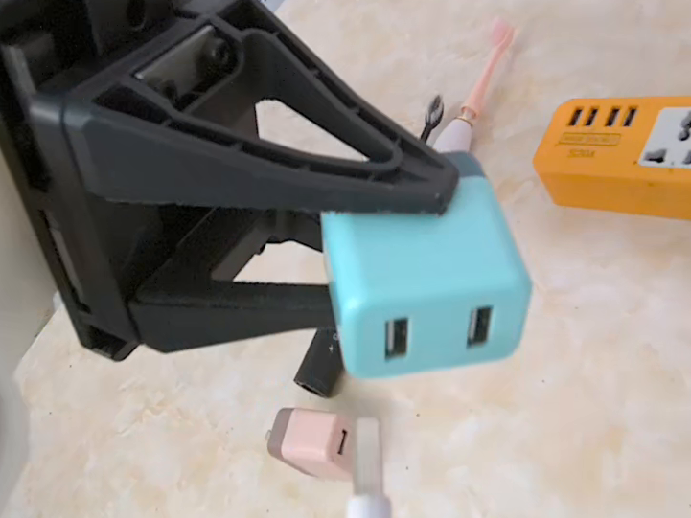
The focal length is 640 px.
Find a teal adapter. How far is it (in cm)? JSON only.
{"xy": [425, 275], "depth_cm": 12.7}
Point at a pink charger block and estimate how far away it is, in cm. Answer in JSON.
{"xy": [310, 435], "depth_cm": 34.5}
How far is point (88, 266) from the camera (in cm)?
15.7
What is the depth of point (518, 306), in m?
0.130
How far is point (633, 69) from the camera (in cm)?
38.9
